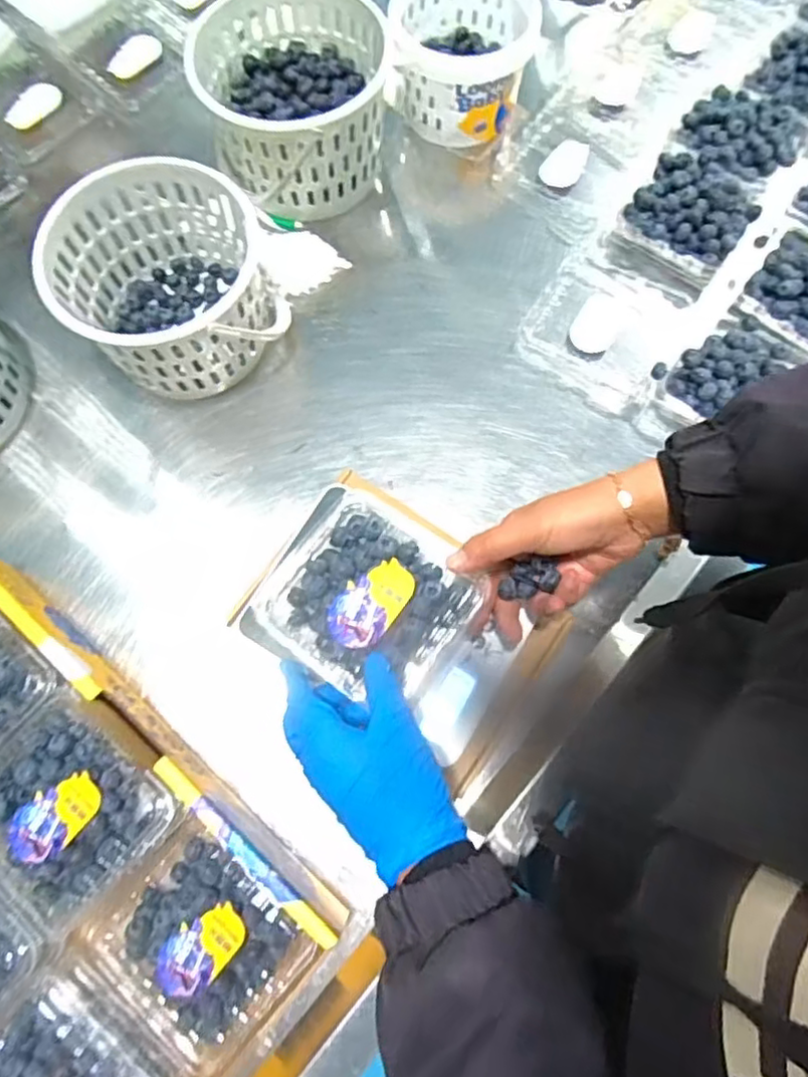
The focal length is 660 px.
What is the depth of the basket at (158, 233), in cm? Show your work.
Endpoints: (71, 185), (254, 369)
True size: about 22.4 cm
Size in pixels = sqrt((254 - 71)^2 + (369 - 185)^2) = 260 px
Distance = focal length * true size / size in pixels = 660 * 22.4 / 260 = 56.9 cm
